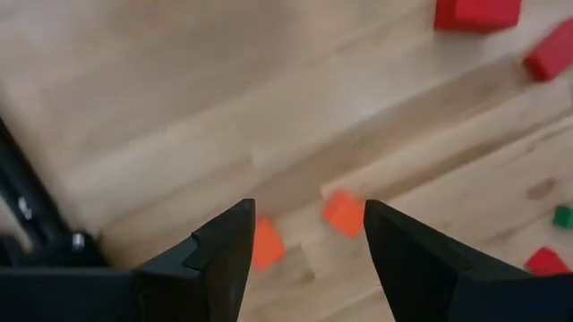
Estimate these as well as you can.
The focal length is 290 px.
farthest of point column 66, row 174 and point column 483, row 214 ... point column 483, row 214
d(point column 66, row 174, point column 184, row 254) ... 24.9 cm
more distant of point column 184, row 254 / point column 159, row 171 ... point column 159, row 171
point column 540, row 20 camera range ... 27.4 cm
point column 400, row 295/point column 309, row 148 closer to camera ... point column 400, row 295
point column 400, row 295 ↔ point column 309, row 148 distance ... 19.3 cm
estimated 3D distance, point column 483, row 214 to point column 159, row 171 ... 32.6 cm
